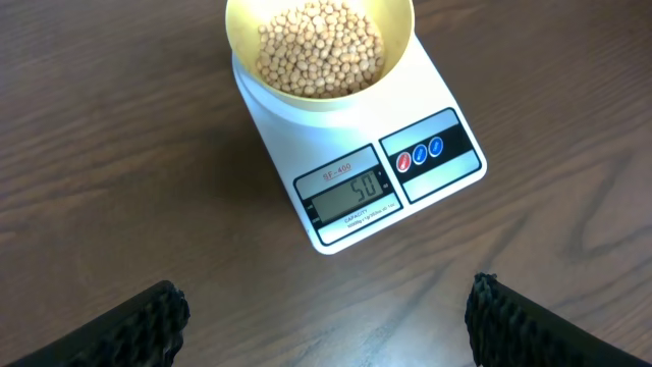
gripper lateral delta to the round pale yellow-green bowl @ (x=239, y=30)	5.8 centimetres left
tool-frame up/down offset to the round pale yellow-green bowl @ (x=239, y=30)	6.8 centimetres up
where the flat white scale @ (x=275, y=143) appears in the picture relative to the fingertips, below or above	above
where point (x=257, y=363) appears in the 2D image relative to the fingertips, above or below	below
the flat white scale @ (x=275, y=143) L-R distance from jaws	4.0 centimetres left
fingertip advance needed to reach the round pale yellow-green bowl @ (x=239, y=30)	16.5 centimetres
